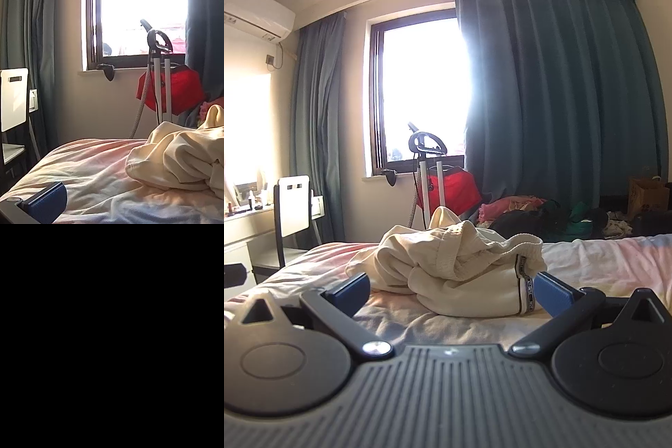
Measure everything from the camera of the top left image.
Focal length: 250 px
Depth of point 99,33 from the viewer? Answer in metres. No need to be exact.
It's about 1.97 metres away.
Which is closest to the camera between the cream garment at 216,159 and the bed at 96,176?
Should be the cream garment.
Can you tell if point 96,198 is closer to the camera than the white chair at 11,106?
yes
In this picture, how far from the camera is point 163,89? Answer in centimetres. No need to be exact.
I'd say 142 centimetres.
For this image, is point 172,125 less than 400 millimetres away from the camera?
no
